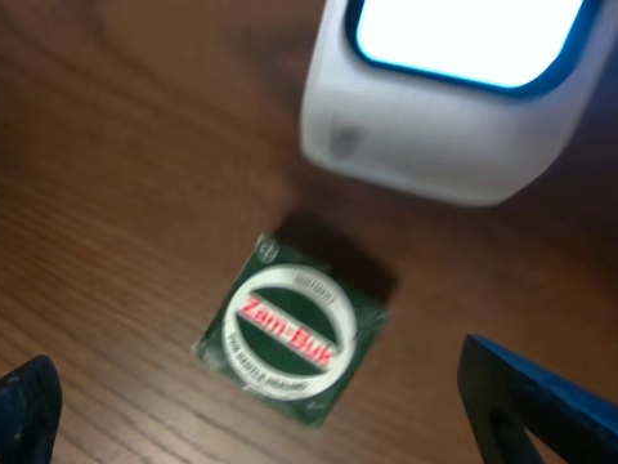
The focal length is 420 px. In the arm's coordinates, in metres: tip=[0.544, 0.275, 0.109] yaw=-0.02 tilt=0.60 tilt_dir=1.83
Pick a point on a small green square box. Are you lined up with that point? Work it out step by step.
Small green square box: pixel (296, 328)
Where the gripper would land, going straight down: (284, 342)
Error right in the image: about 0.005 m
Error up in the image: about 0.006 m
Image right, in the arm's axes = (cos(yaw), sin(yaw)) = (cos(-0.02), sin(-0.02)) = (1.000, -0.020)
Image up, in the arm's axes = (-sin(yaw), cos(yaw)) = (0.020, 1.000)
Move = error right * image right + error up * image up = 0.005 * (1.000, -0.020) + 0.006 * (0.020, 1.000) = (0.005, 0.006) m
Target = tip + move = (0.544, 0.275) + (0.005, 0.006) = (0.549, 0.281) m
Length of the move = sqrt(0.005^2 + 0.006^2) = 0.008 m
Lined up (within 0.02 m)? 0.008 < 0.02, so yes
